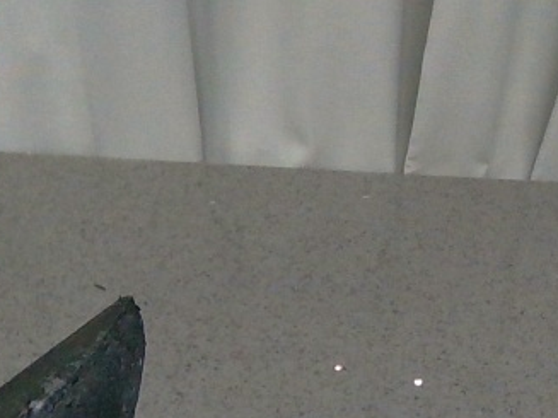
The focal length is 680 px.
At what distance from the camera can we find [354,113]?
2.056 ft

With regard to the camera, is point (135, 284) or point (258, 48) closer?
point (135, 284)

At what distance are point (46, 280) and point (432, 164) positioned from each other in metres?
0.354

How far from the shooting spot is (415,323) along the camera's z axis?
0.488m

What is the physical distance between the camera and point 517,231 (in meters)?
0.580

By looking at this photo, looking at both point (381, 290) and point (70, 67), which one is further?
point (70, 67)

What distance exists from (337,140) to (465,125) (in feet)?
0.398

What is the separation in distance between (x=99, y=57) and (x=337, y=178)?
0.241 metres

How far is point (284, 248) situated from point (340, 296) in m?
0.072

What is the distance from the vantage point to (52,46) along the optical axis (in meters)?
0.631

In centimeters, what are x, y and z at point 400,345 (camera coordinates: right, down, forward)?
(8.5, 9.6, 47.1)

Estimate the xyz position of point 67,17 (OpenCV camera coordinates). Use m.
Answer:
(-0.182, -0.166, 0.612)

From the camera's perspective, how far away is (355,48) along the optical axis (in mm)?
589

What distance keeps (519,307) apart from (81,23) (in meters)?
0.440

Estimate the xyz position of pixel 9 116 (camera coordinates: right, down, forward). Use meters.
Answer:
(-0.256, -0.088, 0.682)

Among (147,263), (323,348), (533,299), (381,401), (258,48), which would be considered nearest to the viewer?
(381,401)

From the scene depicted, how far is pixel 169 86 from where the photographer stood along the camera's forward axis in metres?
0.636

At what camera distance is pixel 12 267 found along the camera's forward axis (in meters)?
0.551

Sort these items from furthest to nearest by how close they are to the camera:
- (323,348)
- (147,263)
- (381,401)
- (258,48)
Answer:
(258,48)
(147,263)
(323,348)
(381,401)

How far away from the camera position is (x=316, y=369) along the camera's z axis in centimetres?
45.5

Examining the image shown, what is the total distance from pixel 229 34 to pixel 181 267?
0.213 meters

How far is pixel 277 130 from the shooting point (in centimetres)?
65.8
